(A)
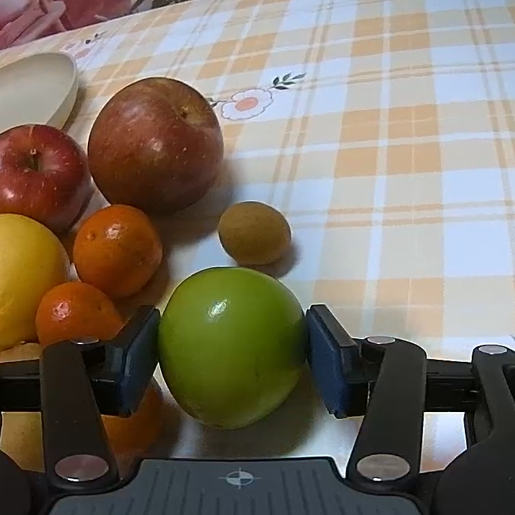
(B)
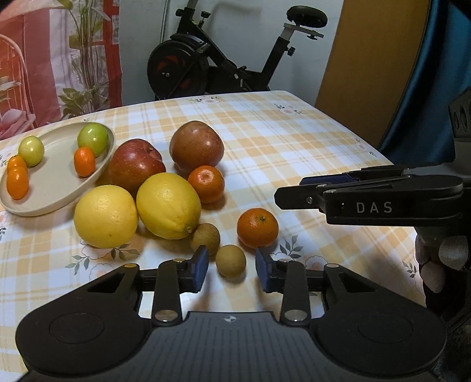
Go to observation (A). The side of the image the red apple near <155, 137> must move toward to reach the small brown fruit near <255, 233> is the right.
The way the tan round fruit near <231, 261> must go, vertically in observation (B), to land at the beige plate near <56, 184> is up.
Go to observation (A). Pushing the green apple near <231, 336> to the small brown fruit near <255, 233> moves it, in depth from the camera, farther
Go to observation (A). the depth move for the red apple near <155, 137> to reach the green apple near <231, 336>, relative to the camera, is closer
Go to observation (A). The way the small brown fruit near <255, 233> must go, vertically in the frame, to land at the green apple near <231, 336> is down.
